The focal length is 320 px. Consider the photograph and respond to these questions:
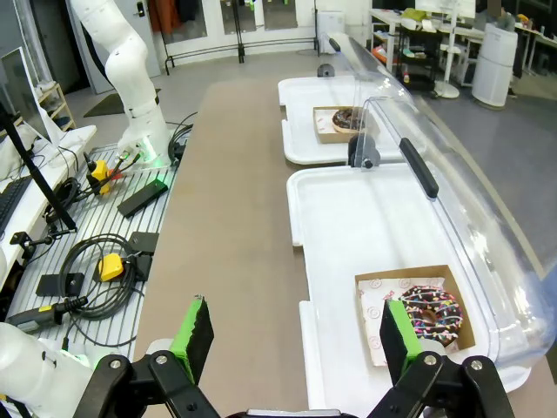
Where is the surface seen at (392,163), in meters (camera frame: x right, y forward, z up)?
(0.226, 0.619, 0.109)

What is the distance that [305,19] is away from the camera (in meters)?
3.506

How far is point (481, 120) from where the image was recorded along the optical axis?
8.436 ft

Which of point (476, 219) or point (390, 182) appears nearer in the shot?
point (476, 219)

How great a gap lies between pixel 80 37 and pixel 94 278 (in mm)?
4200

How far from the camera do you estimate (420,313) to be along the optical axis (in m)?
0.358

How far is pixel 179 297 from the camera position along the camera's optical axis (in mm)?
449

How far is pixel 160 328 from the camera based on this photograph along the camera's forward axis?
16.24 inches

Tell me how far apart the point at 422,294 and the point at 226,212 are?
364 mm

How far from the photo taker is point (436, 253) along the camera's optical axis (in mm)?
461

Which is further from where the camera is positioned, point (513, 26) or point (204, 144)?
point (513, 26)

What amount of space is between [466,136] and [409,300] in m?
2.593

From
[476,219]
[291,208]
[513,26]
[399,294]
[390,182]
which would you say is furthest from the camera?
[513,26]

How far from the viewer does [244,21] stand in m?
3.505

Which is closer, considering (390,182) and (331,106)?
(390,182)

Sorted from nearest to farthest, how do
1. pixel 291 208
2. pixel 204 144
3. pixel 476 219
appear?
pixel 476 219, pixel 291 208, pixel 204 144

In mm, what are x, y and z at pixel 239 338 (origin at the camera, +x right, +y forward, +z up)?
(-58, 400, -164)

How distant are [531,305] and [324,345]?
254mm

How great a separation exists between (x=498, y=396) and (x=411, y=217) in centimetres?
48.7

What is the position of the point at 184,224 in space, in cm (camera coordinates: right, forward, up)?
(-17.9, 55.7, -1.5)

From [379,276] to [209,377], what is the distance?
10.48 inches

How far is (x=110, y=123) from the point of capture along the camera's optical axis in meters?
2.892

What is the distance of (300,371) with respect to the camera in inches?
14.24
